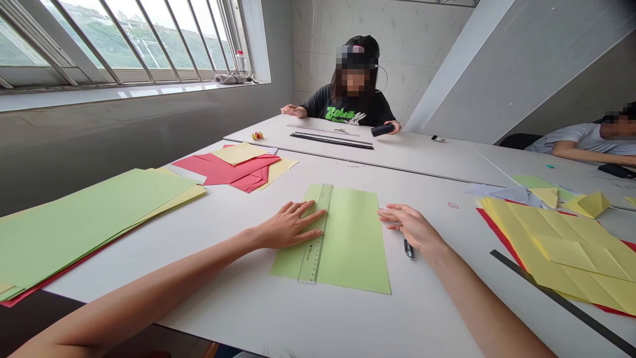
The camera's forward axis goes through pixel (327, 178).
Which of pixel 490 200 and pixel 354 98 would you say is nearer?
pixel 490 200

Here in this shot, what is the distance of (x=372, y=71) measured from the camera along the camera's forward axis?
0.755m

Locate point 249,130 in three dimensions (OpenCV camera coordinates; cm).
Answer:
(-36.4, -29.6, 73.0)

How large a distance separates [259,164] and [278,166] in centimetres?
6.4

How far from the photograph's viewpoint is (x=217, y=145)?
619 millimetres

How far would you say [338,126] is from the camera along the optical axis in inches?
37.99

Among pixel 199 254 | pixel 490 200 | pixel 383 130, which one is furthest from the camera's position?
pixel 383 130

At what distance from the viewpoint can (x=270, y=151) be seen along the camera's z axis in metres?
0.611

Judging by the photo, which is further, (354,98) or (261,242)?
(354,98)

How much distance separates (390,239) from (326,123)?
2.973 feet

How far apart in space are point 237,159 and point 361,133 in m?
0.658

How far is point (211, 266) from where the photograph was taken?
0.773 ft

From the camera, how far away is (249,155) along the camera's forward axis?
57.2cm

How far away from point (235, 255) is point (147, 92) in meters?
1.034

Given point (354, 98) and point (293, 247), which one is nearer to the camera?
point (293, 247)

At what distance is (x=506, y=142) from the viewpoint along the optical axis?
1.320m

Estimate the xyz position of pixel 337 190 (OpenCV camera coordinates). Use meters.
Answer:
(0.028, 0.047, 0.473)

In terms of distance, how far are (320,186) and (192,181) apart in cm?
35.4

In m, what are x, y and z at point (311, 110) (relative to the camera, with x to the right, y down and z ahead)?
(-0.111, -0.601, 1.044)

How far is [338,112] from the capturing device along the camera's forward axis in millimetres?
988

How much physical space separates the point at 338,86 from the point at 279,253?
1.006 metres

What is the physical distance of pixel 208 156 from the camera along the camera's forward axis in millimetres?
542

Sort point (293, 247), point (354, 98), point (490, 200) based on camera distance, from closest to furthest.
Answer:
point (293, 247), point (490, 200), point (354, 98)
